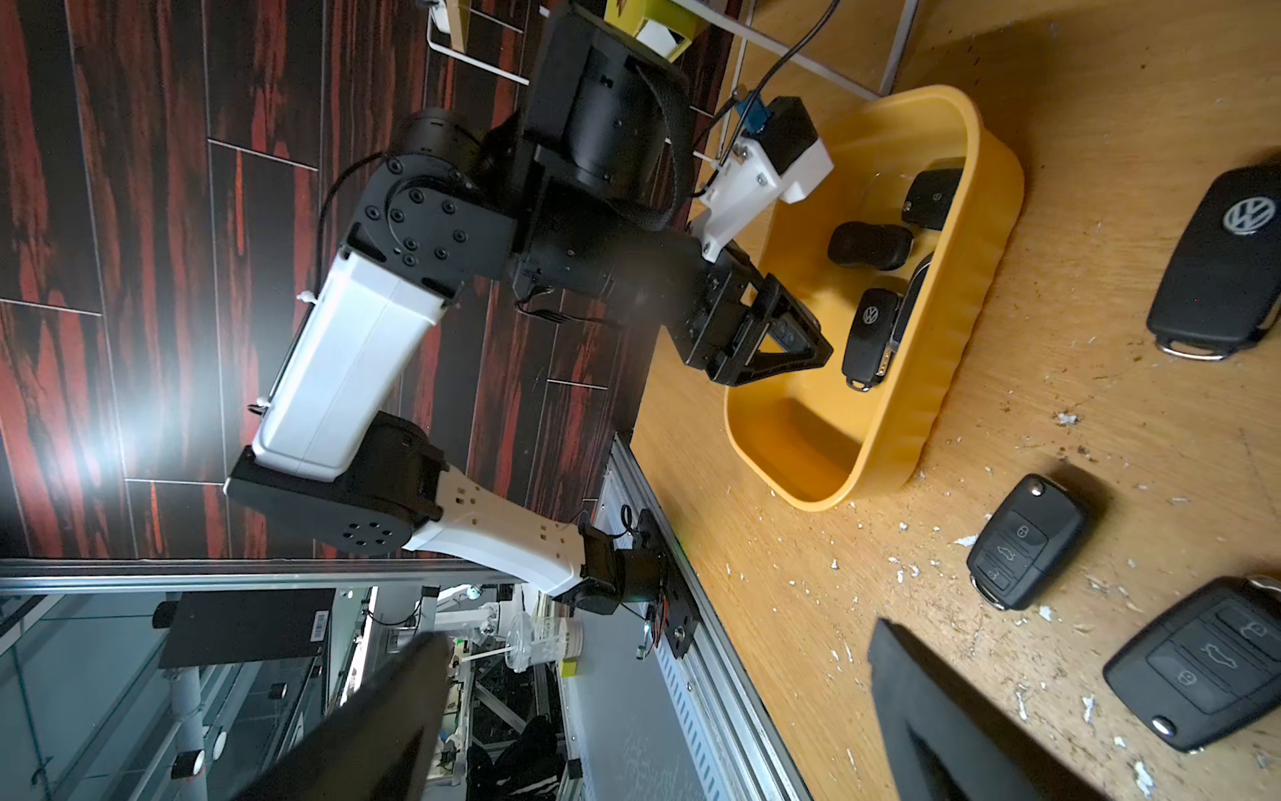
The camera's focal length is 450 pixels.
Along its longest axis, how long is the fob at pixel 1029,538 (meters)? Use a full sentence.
The span of the fob at pixel 1029,538 along its longest direction is 0.065 meters.
